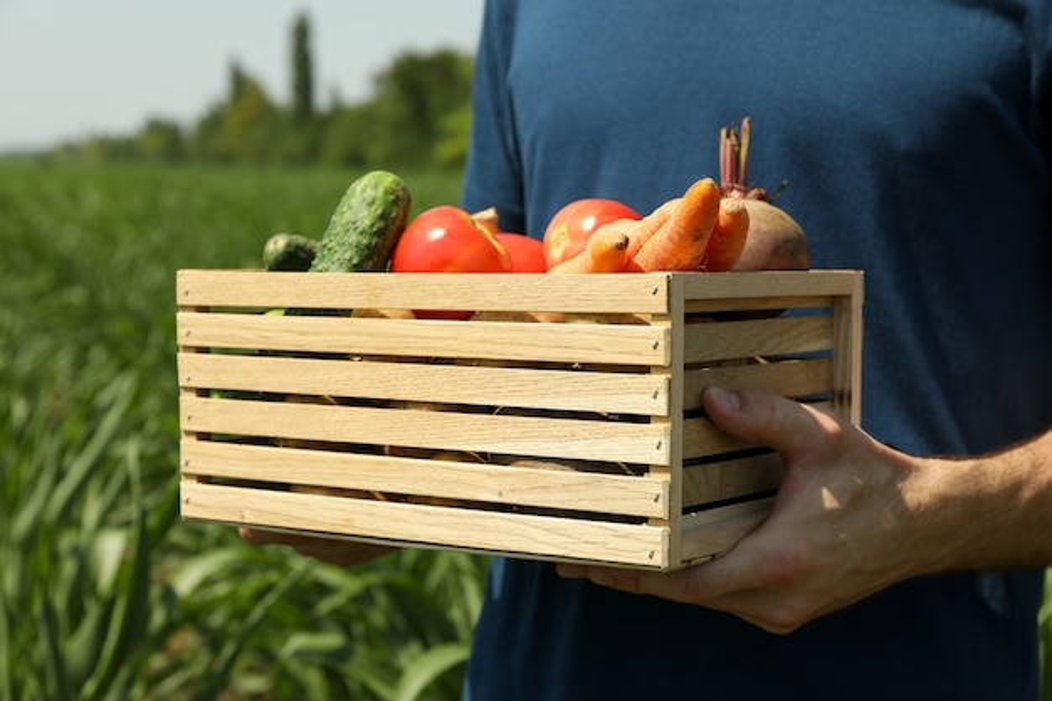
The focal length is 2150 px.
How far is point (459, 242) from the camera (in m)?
1.303
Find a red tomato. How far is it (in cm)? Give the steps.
Pixel: (447, 249)
Endpoints: (395, 246), (510, 256)
Size in the image = sqrt((510 - 395)^2 + (256 - 246)^2) = 115 px
Real size: about 7.0 cm
Distance from the camera = focal length * real size / size in the image = 2150 * 7.0 / 115 = 130.9 cm
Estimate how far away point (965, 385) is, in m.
1.387
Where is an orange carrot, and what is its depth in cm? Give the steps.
Pixel: (683, 231)
Endpoints: (654, 269), (718, 185)
Size in the image = sqrt((718 - 654)^2 + (269 - 185)^2) = 106 px
Real size: about 5.9 cm
Distance from the camera = focal length * real size / size in the image = 2150 * 5.9 / 106 = 119.7 cm
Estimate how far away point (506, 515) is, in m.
1.219
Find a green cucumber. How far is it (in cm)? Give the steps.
Pixel: (365, 226)
Endpoints: (333, 271), (397, 177)
Size in the image = sqrt((397 - 333)^2 + (271 - 177)^2) = 114 px
Real size: about 7.2 cm
Distance from the camera = focal length * real size / size in the image = 2150 * 7.2 / 114 = 135.8 cm
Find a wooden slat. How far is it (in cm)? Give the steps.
Pixel: (422, 291)
Endpoints: (177, 288), (664, 295)
Size in the image = sqrt((664 - 177)^2 + (295 - 288)^2) = 487 px
Real size: about 28.3 cm
Distance from the camera = focal length * real size / size in the image = 2150 * 28.3 / 487 = 124.9 cm
